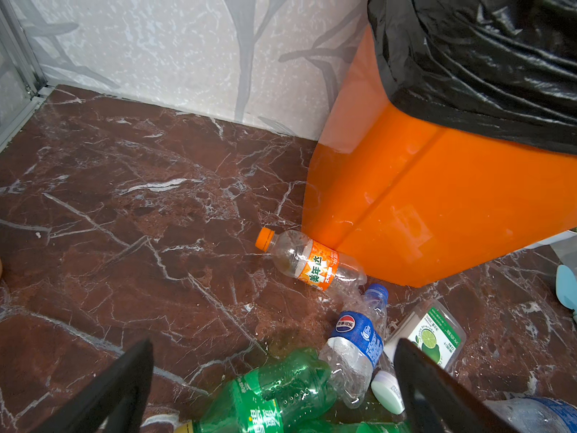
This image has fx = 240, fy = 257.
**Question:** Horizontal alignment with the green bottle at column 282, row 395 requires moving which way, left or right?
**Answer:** Right

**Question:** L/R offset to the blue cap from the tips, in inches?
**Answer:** Right by 6.2 inches

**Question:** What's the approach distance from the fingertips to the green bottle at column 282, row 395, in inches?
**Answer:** 3.0 inches

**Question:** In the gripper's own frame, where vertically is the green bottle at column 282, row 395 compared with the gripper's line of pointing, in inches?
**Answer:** Down by 6.4 inches

